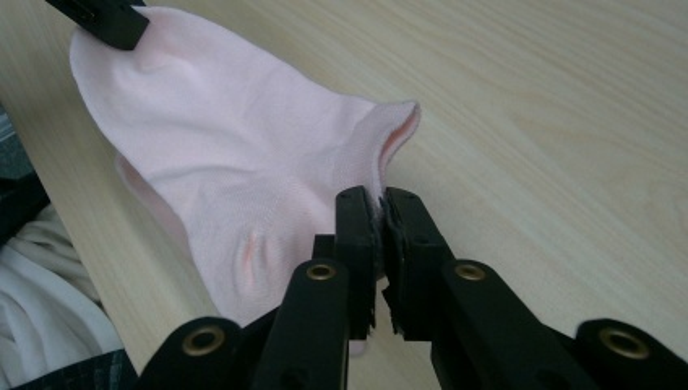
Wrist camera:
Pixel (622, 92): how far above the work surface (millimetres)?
0
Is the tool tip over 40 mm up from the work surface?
Yep.
